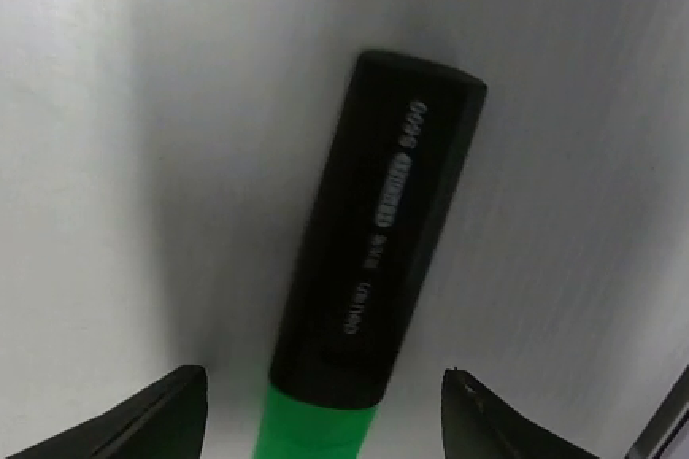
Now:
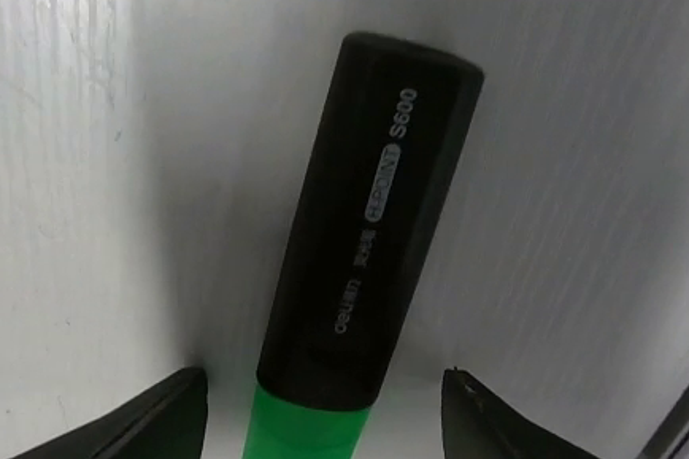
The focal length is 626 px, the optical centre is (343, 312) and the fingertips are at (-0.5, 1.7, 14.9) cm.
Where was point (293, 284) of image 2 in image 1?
[305, 287]
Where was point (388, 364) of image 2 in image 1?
[393, 365]
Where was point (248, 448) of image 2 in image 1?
[259, 447]
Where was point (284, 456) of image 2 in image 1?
[292, 454]
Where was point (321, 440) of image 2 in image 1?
[328, 438]
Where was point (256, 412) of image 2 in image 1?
[267, 411]
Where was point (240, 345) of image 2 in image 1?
[251, 347]
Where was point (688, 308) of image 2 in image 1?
[675, 307]
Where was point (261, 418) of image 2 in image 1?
[272, 417]
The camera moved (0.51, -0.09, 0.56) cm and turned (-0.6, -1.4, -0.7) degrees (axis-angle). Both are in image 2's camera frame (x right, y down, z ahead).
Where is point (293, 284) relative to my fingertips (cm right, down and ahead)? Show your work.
Same point in image 1: (305, 287)
Lens distortion: small
Corrected for the turn = (305, 287) rotated by (0.6, 1.4, 0.7) degrees = (321, 280)
Disparity in x = 321 − 293 = 28 px
Pixels from centre = 321 − 343 = -22 px
Depth = (focal length × move right − pixels from centre × move ahead) ÷ disparity = (626 × 0.51 − (-22) × 0.56) ÷ 28 = (319.26 − (-12.32)) ÷ 28 = 331.58 ÷ 28 = 11.8 cm
Right of the camera = (x − centre x) × depth ÷ focal length = (293 − 343) × 11.8 ÷ 626 = -0.9 cm
Down from the camera = (y − centre y) × depth ÷ focal length = (284 − 312) × 11.8 ÷ 626 = -0.5 cm
Offset = (right, down, depth) − fingertips = (-0.9, -0.5, 11.8) − (-0.5, 1.7, 14.9) = (-0.4, -2.2, -3.1) cm
Would the fingertips close on that exact spot? no
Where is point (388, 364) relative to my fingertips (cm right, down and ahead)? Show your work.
Same point in image 1: (393, 365)
Lens distortion: small
Corrected for the turn = (393, 365) rotated by (0.6, 1.4, 0.7) degrees = (408, 359)
Disparity in x = 408 − 388 = 20 px
Pixels from centre = 408 − 343 = 65 px
Depth = (focal length × move right − pixels from centre × move ahead) ÷ disparity = (626 × 0.51 − 65 × 0.56) ÷ 20 = (319.26 − 36.4) ÷ 20 = 282.86 ÷ 20 = 14.1 cm
Right of the camera = (x − centre x) × depth ÷ focal length = (388 − 343) × 14.1 ÷ 626 = 1.0 cm
Down from the camera = (y − centre y) × depth ÷ focal length = (364 − 312) × 14.1 ÷ 626 = 1.2 cm
Offset = (right, down, depth) − fingertips = (1.0, 1.2, 14.1) − (-0.5, 1.7, 14.9) = (1.5, -0.5, -0.8) cm
Would the fingertips close on that exact spot? yes
